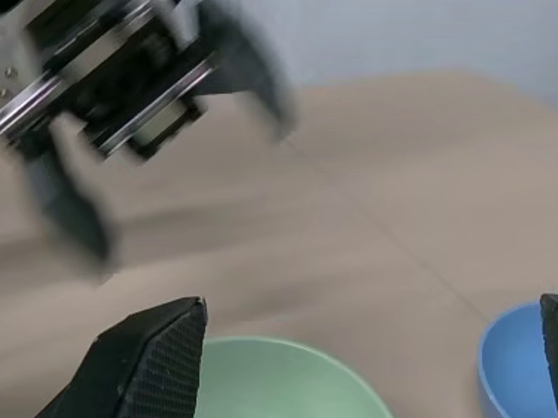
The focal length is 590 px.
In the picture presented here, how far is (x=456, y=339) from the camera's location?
1.252 feet

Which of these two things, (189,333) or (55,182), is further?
(55,182)

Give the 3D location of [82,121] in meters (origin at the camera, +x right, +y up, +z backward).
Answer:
(-0.077, 0.034, -0.239)

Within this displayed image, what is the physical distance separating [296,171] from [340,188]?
48 mm

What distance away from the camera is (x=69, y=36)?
0.222m

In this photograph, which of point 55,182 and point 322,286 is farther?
point 322,286

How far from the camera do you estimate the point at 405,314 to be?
40.3 cm

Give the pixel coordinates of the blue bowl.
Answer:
(530, 399)

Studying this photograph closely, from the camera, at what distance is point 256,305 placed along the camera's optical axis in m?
0.404

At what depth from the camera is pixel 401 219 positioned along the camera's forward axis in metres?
0.509

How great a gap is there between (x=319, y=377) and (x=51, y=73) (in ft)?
0.619

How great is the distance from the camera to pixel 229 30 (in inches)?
9.56

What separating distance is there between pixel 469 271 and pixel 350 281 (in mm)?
98

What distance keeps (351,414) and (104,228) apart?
0.506 feet

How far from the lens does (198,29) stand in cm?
24.8

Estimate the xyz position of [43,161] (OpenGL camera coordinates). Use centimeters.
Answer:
(-8.1, 1.6, -21.1)

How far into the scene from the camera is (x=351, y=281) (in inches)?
17.03
